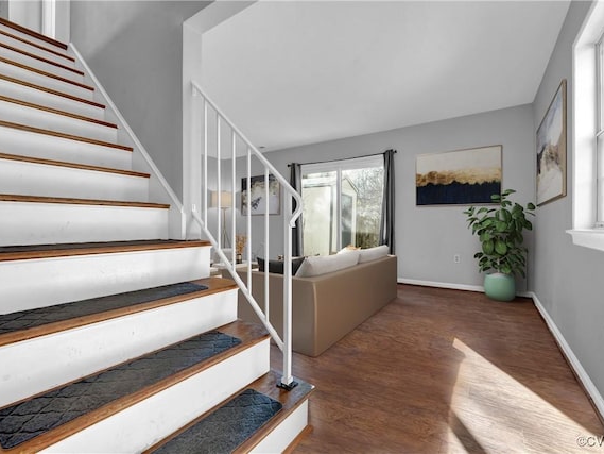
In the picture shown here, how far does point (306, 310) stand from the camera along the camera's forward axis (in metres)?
2.22

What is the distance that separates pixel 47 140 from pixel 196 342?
1.48 meters

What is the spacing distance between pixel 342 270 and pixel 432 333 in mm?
987

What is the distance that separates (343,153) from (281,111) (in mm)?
1793

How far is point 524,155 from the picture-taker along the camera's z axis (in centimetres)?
406

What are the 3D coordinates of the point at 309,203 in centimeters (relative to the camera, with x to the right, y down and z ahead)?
(16, -49, 623)

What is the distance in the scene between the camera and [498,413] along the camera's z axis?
1.55m

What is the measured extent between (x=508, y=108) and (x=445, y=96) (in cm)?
115

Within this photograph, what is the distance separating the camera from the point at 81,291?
4.07 ft

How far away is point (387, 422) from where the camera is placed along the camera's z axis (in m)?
1.48

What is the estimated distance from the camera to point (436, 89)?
3.56m

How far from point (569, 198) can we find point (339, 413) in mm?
2235

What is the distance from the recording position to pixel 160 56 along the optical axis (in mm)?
2049

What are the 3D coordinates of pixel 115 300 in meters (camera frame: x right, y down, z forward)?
(-0.78, 0.31, 1.25)

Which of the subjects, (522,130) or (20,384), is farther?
(522,130)

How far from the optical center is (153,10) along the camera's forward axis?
81.7 inches

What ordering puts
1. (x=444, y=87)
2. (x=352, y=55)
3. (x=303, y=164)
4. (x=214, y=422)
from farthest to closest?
1. (x=303, y=164)
2. (x=444, y=87)
3. (x=352, y=55)
4. (x=214, y=422)

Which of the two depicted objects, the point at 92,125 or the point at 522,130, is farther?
the point at 522,130

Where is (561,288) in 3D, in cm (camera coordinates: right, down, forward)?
(214, 51, 245)

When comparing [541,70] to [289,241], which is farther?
[541,70]

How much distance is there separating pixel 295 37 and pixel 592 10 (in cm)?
197

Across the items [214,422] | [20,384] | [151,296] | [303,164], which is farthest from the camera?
[303,164]

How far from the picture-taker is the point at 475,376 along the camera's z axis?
1910mm
